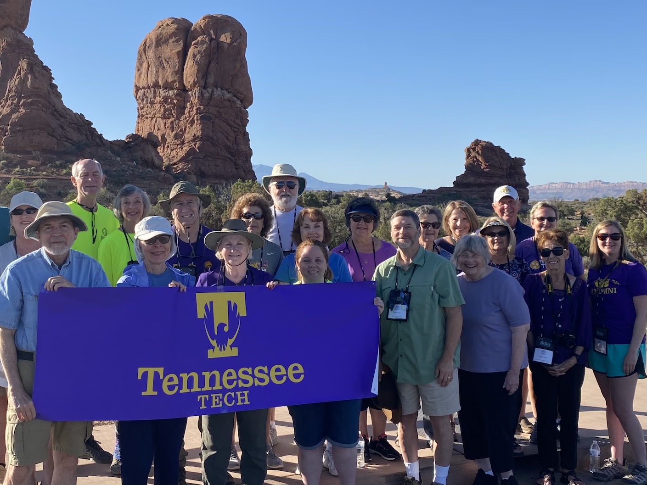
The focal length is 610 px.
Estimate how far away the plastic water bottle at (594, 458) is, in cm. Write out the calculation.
Edge pixels: (594, 440), (594, 471)
Actual span ≈ 27.3 cm
Apparent span = 471 - 440 = 31 px
Distance from the camera = focal length · actual span / apparent span = 610 · 27.3 / 31 = 537.2 cm
